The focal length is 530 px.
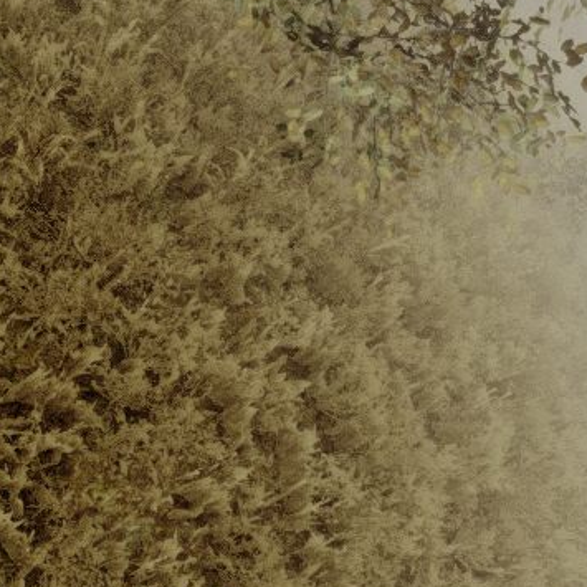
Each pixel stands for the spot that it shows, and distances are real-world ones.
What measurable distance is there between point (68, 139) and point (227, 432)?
2.09m

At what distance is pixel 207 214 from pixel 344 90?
1.25 meters

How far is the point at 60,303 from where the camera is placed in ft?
9.50

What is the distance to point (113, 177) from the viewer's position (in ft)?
12.8

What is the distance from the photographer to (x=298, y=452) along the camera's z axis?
3734 millimetres

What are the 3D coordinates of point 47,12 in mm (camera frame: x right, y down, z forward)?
(-1903, -2155, 4163)

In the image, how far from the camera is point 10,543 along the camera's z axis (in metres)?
2.44

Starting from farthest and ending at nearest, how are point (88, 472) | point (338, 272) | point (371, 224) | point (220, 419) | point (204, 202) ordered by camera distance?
point (371, 224), point (338, 272), point (204, 202), point (220, 419), point (88, 472)

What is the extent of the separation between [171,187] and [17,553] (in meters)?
2.77

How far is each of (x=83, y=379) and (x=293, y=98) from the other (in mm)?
3288

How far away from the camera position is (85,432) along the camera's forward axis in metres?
3.00

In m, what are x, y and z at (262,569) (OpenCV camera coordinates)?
(-0.18, 1.56, 2.90)

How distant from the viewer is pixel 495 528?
446cm

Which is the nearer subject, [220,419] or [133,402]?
[133,402]

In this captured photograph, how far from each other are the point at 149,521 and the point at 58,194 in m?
2.00

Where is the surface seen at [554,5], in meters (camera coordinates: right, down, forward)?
(8.12, -8.91, 17.03)

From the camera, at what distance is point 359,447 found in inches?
165

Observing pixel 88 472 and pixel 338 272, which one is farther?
pixel 338 272

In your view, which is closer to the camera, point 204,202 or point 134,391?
point 134,391

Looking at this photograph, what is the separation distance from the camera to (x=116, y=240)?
3268 mm

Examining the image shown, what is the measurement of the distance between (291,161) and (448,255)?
2.89 metres

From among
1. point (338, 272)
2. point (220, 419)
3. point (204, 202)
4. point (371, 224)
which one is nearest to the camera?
point (220, 419)

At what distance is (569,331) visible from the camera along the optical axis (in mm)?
7800
